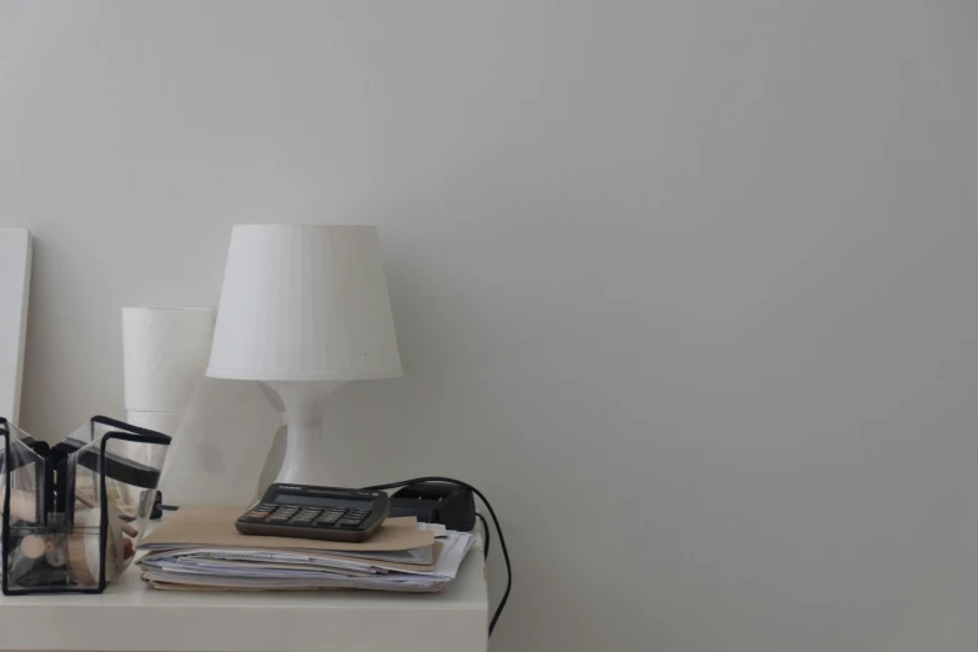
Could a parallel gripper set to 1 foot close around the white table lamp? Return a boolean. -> true
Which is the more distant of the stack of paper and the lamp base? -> the lamp base
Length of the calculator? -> 0.4 feet
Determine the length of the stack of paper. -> 0.9 feet
